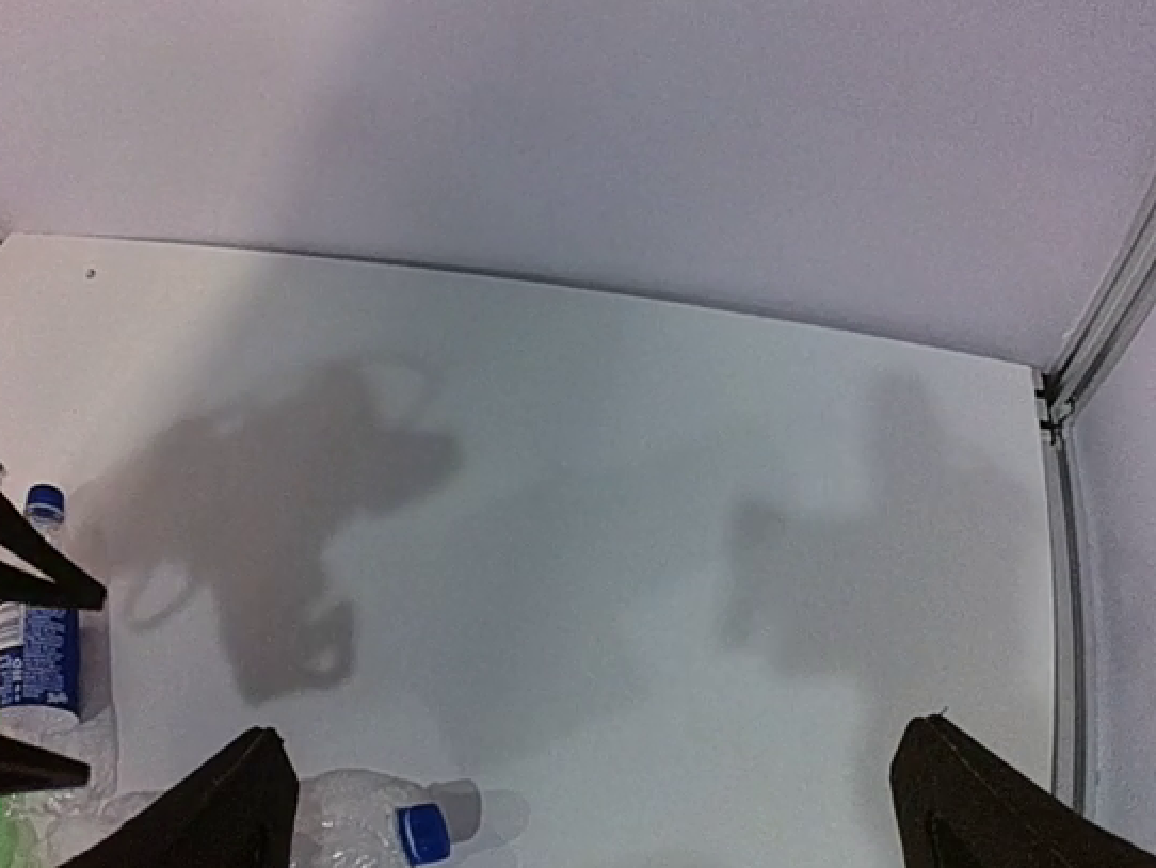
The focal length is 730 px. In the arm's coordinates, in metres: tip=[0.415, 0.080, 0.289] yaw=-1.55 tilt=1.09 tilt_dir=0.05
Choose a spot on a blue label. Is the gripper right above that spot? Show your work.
Blue label: at (35, 638)
Spot straight below the gripper: (634, 852)
Gap right in the picture: about -0.356 m
Gap up in the picture: about 0.085 m
Picture right, in the arm's axes = (cos(yaw), sin(yaw)) = (cos(-1.55), sin(-1.55)) = (0.021, -1.000)
Picture up, in the arm's axes = (-sin(yaw), cos(yaw)) = (1.000, 0.021)
Move = gap right * picture right + gap up * picture up = -0.356 * (0.021, -1.000) + 0.085 * (1.000, 0.021) = (0.078, 0.358) m
Goal = tip + move = (0.415, 0.080) + (0.078, 0.358) = (0.493, 0.438) m
Distance to move = sqrt(0.078^2 + 0.358^2) = 0.366 m
Lined up (within 0.02 m)? 0.366 >= 0.02, so no
